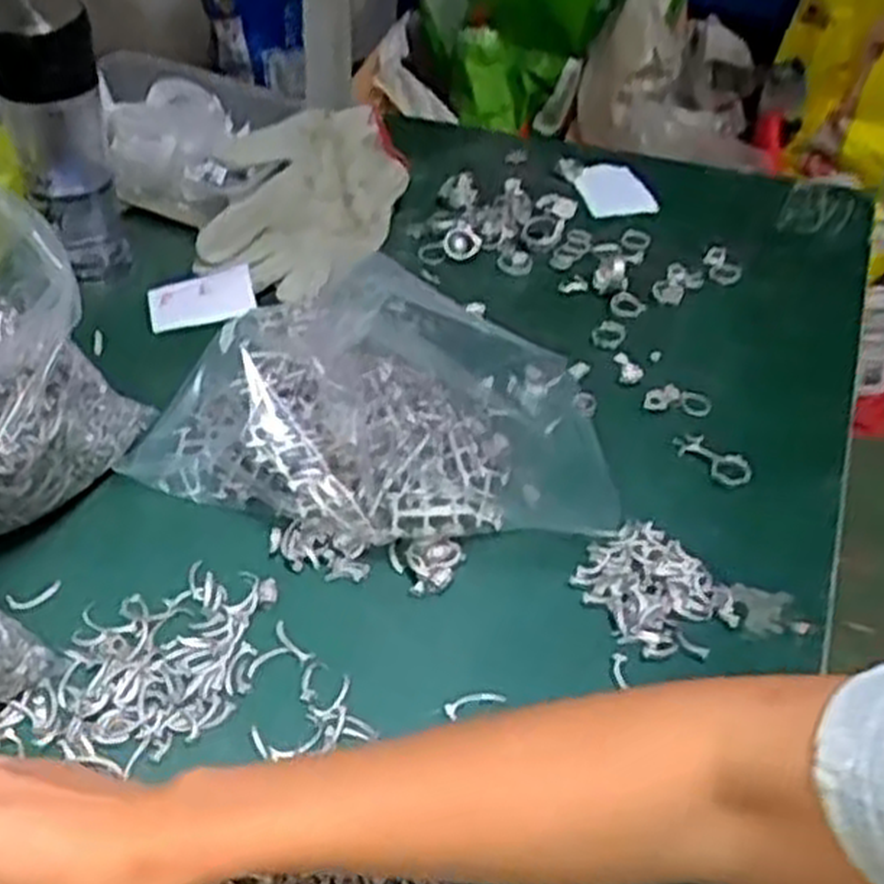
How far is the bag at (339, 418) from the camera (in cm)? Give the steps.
Opposite edges: (163, 411), (619, 522)
True size ~ 28.4 cm
Size in the image = sqrt((619 - 163)**2 + (522 - 411)**2) = 469 px
Focal length ~ 1000 px
Distance from the camera = focal length * true size / size in the image = 1000 * 28.4 / 469 = 60.6 cm
